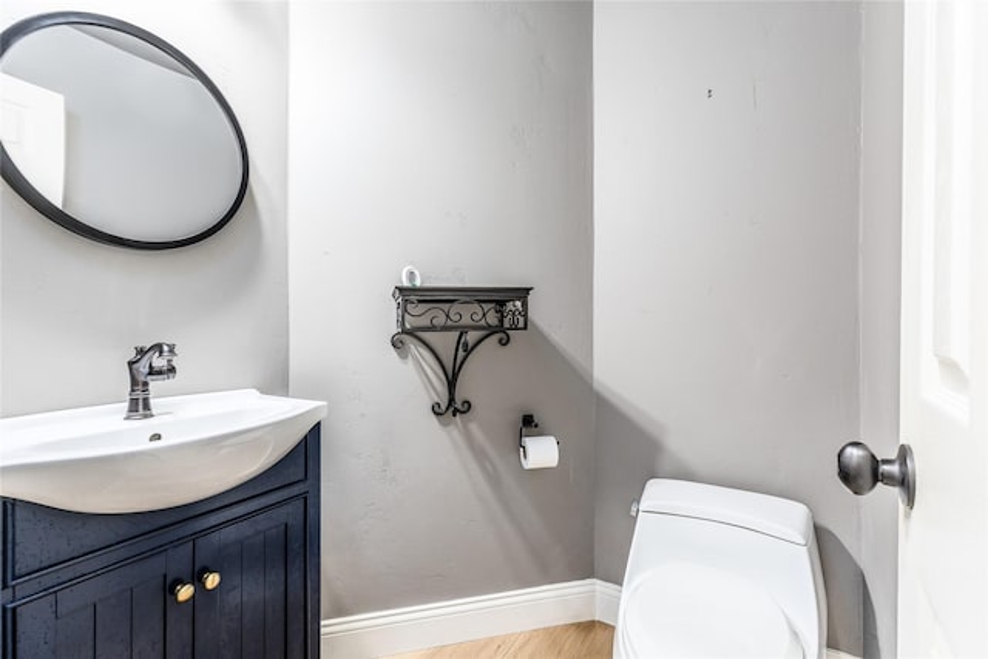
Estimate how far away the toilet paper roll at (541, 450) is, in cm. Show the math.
Endpoints: (519, 452), (559, 452)
Real size ≈ 12.4 cm
Size in the image = 559 - 519 = 40 px
Focal length ≈ 480 px
Distance from the camera = focal length × real size / size in the image = 480 × 12.4 / 40 = 148.8 cm
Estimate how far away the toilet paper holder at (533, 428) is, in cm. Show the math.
Endpoints: (518, 442), (558, 442)
Real size ≈ 13.4 cm
Size in the image = 558 - 518 = 40 px
Distance from the camera = focal length × real size / size in the image = 480 × 13.4 / 40 = 160.8 cm
